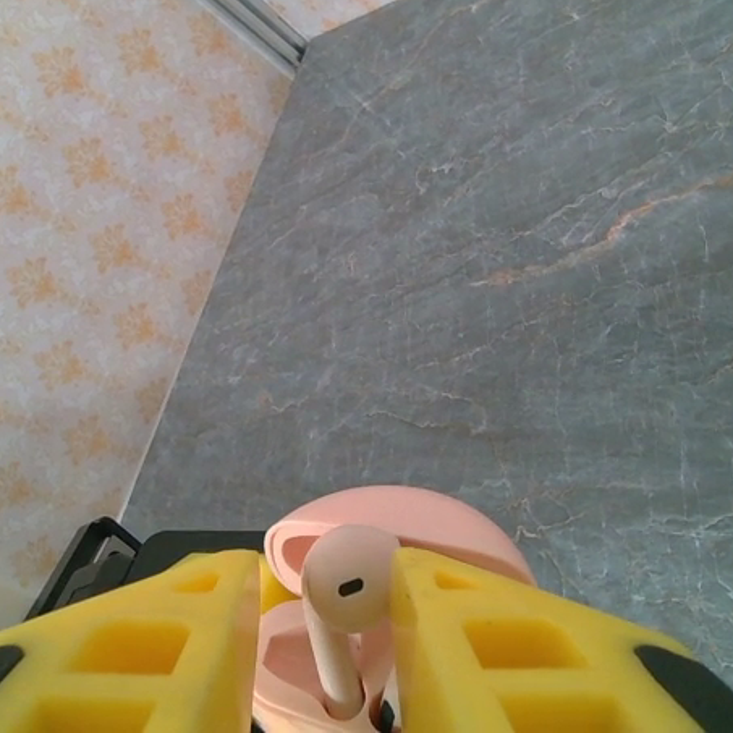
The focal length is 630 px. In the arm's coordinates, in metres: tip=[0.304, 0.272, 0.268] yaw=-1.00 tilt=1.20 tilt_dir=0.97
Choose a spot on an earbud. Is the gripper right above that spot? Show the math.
Earbud: pixel (347, 567)
Where the gripper would land: (326, 577)
Gap right in the image ≈ 0.004 m
Gap up in the image ≈ 0.000 m
Image right, in the arm's axes = (cos(yaw), sin(yaw)) = (cos(-1.00), sin(-1.00)) = (0.540, -0.841)
Image up, in the arm's axes = (-sin(yaw), cos(yaw)) = (0.841, 0.540)
Move = gap right × image right + gap up × image up = 0.004 × (0.540, -0.841) + 0.000 × (0.841, 0.540) = (0.002, -0.003) m
Target = tip + move = (0.304, 0.272) + (0.002, -0.003) = (0.306, 0.269) m
Distance to move = √(0.002² + (-0.003)²) = 0.004 m
Lined up (within 0.02 m)? 0.004 < 0.02, so yes
